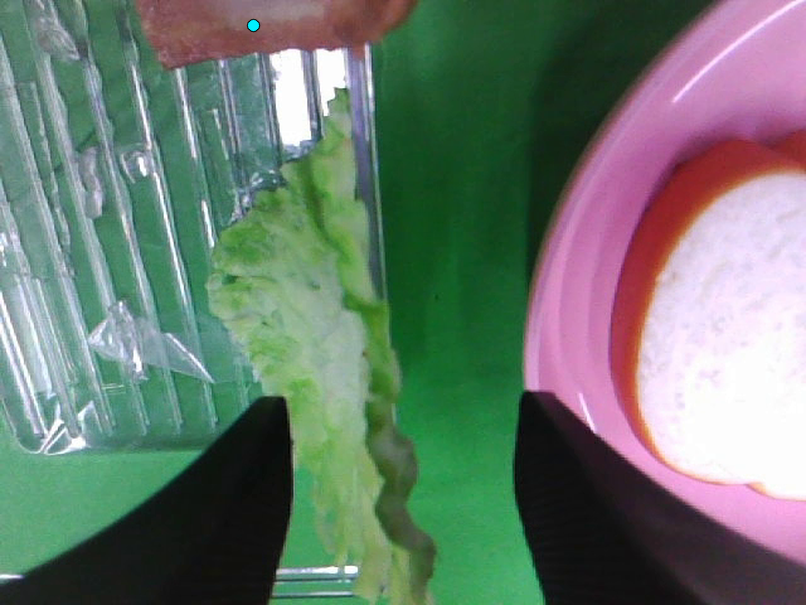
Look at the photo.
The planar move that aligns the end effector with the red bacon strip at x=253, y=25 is 0.03 m left and 0.08 m up.
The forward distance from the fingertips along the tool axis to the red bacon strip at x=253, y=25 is 0.06 m.
